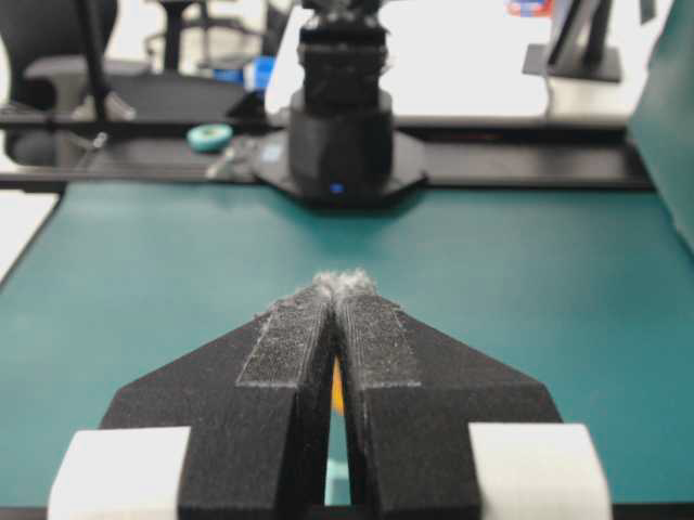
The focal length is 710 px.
**Question:** The surface at <213, 358> and the surface at <81, 290>: which is further from the camera?
**Answer:** surface at <81, 290>

**Question:** I need to know which of the surface at <171, 107> and the surface at <157, 413> is farther from the camera.
**Answer:** surface at <171, 107>

**Question:** Distance of the surface at <648, 197> from the lens? [centimeters] Just the number.
**Answer:** 84.9

**Question:** Range to the surface at <300, 107>? [centimeters] Just the number.
**Answer:** 75.2

**Question:** Straight-line distance, the surface at <536, 169> to the surface at <648, 197>? [centimeters] Just the number.
**Answer:** 13.7

**Question:** Please verify whether the lens is less than 140 cm from the surface at <536, 169>. True or false?
**Answer:** True.

